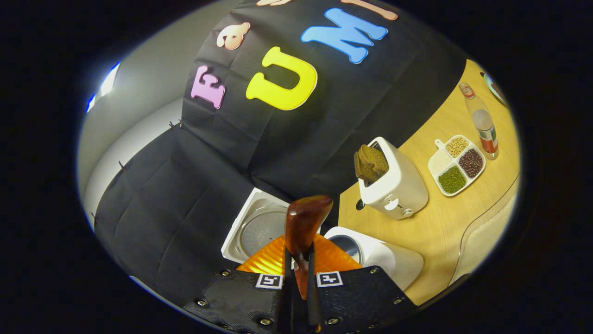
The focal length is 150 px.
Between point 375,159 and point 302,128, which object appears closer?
point 375,159

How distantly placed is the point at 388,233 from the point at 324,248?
38.9 centimetres

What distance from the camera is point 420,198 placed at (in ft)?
0.883

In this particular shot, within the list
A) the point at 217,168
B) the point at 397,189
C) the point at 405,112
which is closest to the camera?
the point at 397,189

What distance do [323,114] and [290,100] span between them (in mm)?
168

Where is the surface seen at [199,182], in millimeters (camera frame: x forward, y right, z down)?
(859, -673, 94)

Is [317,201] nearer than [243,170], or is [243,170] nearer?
[317,201]

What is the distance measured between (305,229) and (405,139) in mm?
710

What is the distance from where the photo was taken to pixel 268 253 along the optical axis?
0.313ft

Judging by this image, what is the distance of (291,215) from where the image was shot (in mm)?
86

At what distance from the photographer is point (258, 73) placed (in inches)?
21.93

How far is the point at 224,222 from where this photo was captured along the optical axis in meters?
0.815

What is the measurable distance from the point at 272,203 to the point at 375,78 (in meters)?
0.635

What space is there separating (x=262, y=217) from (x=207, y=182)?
77.1 centimetres

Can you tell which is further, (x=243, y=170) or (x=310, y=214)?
(x=243, y=170)

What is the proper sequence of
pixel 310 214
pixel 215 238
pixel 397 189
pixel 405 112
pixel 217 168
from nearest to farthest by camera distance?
pixel 310 214
pixel 397 189
pixel 405 112
pixel 215 238
pixel 217 168

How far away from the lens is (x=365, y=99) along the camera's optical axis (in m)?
0.510

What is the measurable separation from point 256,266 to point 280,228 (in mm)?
280

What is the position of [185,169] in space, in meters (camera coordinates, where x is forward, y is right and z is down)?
(0.845, -0.807, -0.007)

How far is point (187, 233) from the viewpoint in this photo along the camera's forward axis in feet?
2.206

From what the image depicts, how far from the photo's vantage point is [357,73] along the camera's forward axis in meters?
0.445

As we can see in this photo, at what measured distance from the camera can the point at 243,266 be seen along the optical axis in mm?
75

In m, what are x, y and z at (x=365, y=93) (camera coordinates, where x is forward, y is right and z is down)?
(0.494, 0.281, -0.356)
